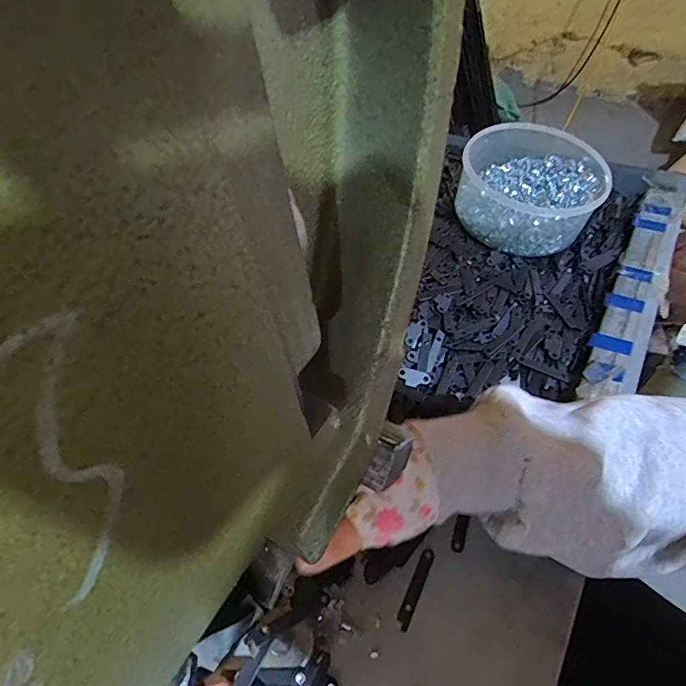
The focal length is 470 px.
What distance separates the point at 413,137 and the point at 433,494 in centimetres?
19.9

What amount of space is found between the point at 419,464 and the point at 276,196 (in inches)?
7.38

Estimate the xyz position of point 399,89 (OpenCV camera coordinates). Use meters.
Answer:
(0.015, -0.066, 0.123)

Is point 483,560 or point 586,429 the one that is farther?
point 483,560

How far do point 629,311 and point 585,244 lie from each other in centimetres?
11.2

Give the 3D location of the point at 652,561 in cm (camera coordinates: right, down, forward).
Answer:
(19.8, 14.0, 30.2)

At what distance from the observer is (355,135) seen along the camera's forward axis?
136 millimetres

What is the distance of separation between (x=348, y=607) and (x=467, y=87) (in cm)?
177.4

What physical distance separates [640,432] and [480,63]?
169.7 cm

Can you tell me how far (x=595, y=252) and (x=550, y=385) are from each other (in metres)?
0.190

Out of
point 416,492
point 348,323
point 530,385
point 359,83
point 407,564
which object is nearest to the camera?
point 359,83

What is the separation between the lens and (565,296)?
1.549 ft

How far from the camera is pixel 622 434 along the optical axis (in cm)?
29.2

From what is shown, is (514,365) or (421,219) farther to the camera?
(514,365)

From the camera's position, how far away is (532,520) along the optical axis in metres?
0.265

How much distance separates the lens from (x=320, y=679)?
11.50 inches

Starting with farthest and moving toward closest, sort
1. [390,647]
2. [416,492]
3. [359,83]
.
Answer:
1. [390,647]
2. [416,492]
3. [359,83]

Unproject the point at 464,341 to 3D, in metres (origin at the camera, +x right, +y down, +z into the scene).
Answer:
(0.111, -0.001, 0.433)

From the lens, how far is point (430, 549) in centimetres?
33.8

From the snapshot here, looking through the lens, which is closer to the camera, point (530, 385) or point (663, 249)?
point (530, 385)

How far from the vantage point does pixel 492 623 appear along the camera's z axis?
309 millimetres

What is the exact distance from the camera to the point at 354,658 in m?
0.299

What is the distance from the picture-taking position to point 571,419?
297 mm
